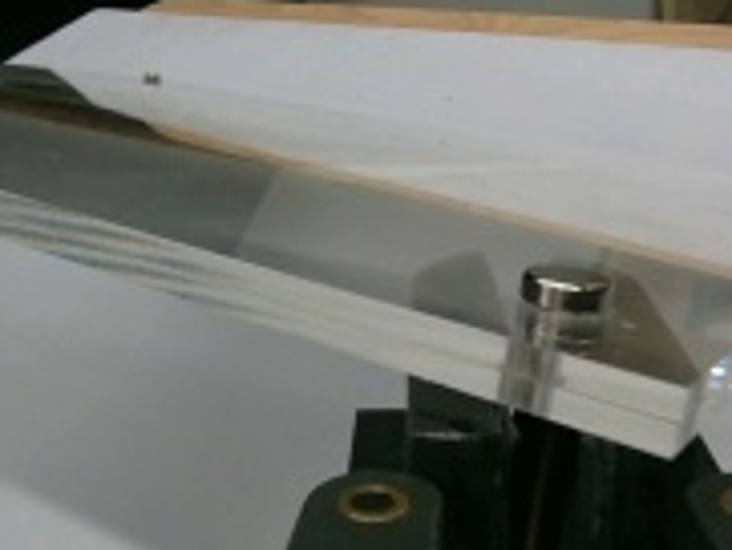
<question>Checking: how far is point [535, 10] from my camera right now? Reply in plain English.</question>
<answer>The distance between the lens and point [535, 10] is 149.8 centimetres.</answer>
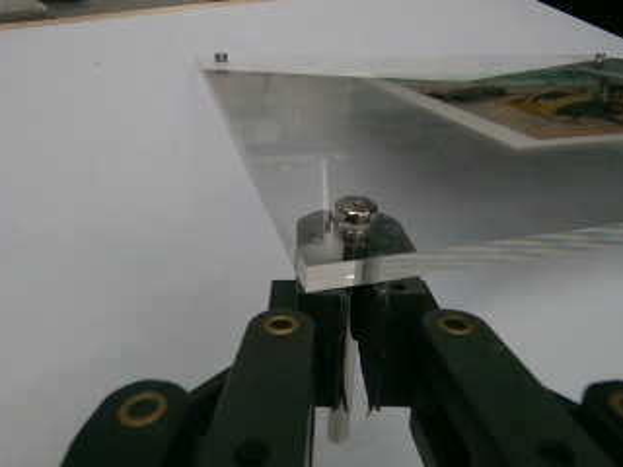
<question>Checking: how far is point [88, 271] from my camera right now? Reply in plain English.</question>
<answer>The distance between the lens and point [88, 271] is 15.5 centimetres.</answer>
